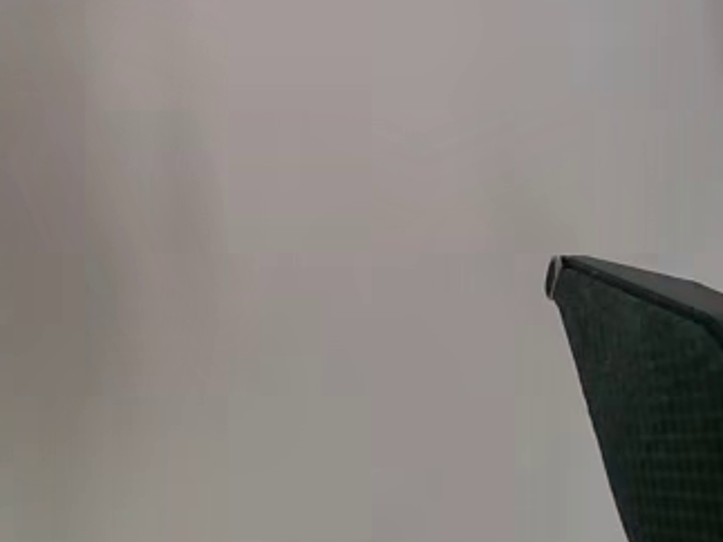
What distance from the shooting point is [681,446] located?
0.08 m

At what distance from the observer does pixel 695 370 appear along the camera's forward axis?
8.2 centimetres

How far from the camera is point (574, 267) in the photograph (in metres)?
0.11

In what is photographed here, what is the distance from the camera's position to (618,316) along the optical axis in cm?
9.7

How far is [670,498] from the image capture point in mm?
85
